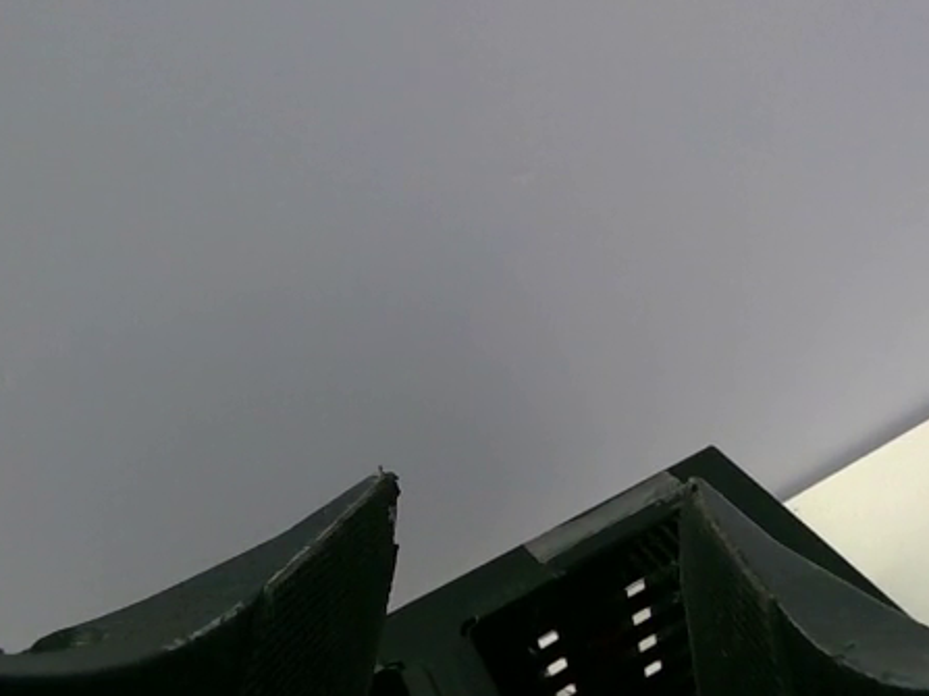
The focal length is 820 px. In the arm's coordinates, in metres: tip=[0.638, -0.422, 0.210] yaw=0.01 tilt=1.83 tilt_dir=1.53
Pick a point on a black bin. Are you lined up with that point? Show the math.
Black bin: at (591, 620)
Where the gripper would land, going straight down: below the picture
Error right in the picture ≈ -0.002 m
Error up in the picture ≈ 0.033 m
Picture right, in the arm's axes = (cos(yaw), sin(yaw)) = (cos(0.01), sin(0.01)) = (1.000, 0.010)
Picture up, in the arm's axes = (-sin(yaw), cos(yaw)) = (-0.010, 1.000)
Move = error right * picture right + error up * picture up = -0.002 * (1.000, 0.010) + 0.033 * (-0.010, 1.000) = (-0.002, 0.033) m
New position = tip + move = (0.638, -0.422) + (-0.002, 0.033) = (0.636, -0.389) m
Length of the move = sqrt((-0.002)^2 + 0.033^2) = 0.033 m
Lined up (within 0.02 m)? 0.033 >= 0.02, so no
